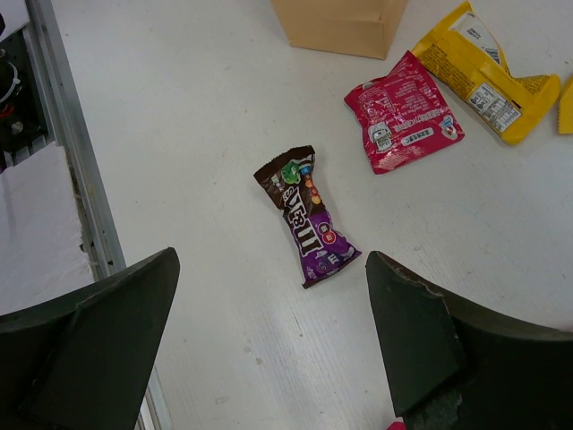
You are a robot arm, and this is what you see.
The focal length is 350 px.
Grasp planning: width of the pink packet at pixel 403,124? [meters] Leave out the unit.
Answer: 0.084
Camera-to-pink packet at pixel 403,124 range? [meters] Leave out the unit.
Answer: 0.333
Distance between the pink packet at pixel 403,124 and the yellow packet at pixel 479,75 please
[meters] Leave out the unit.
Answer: 0.074
